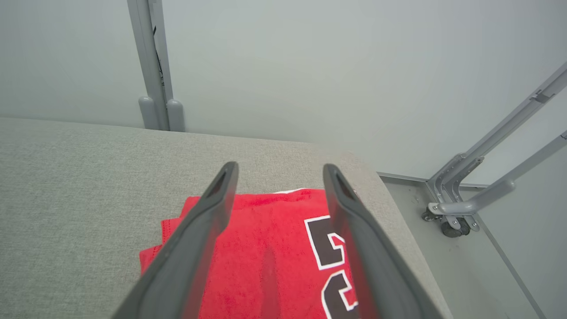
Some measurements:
Q1. How far is it from the spot at pixel (432,154) over to the red jersey at pixel (270,248) in meters?
A1. Best guess: 0.836m.

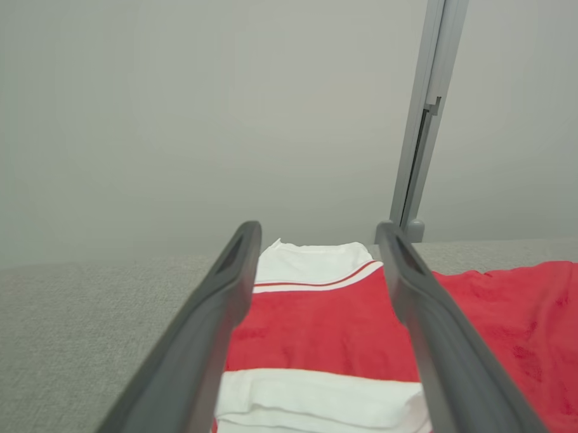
Q2. How far is it from the pale wall at pixel (115,118) over to the spot at pixel (193,312) in meters?
A2. Best guess: 0.594m.

